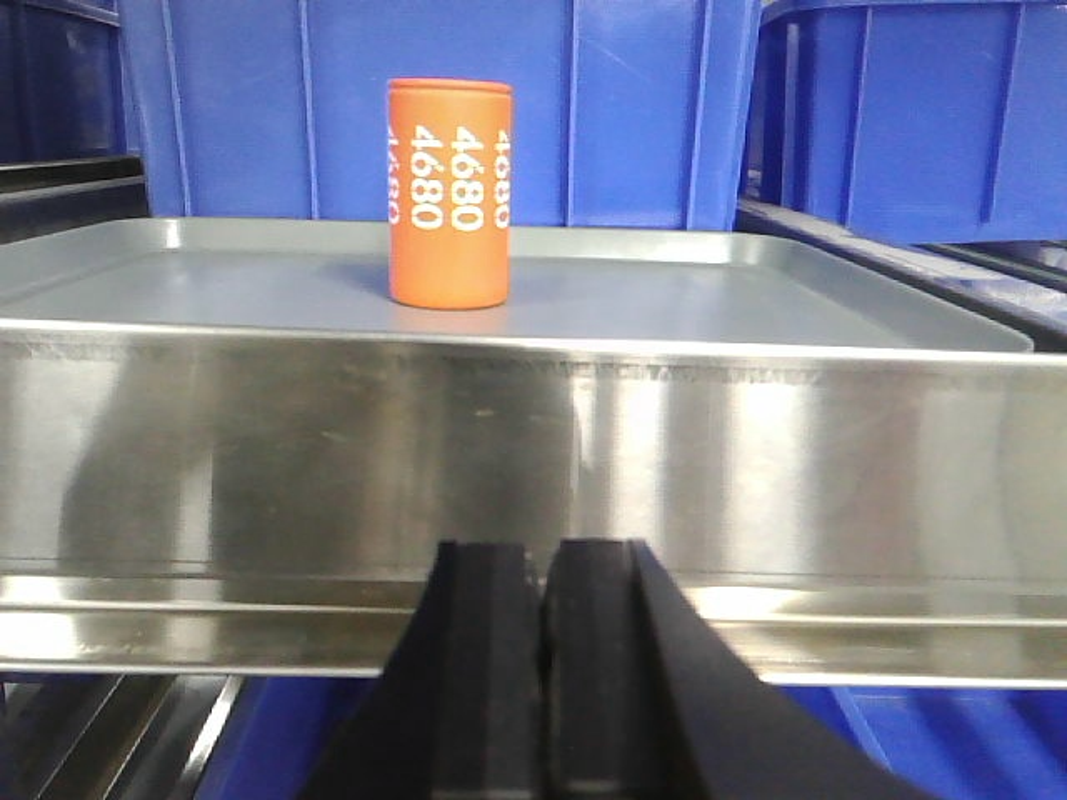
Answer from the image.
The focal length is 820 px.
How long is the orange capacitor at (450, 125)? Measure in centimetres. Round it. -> About 8cm, I think.
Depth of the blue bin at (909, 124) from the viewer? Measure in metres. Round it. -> The blue bin at (909, 124) sits about 0.58m away.
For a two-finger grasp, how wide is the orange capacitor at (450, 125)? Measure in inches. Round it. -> About 2in, judging by the image.
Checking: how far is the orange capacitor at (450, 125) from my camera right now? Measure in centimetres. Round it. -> It's about 29cm away.
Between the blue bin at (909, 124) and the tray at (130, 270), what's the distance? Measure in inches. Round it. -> Somewhere around 20in.
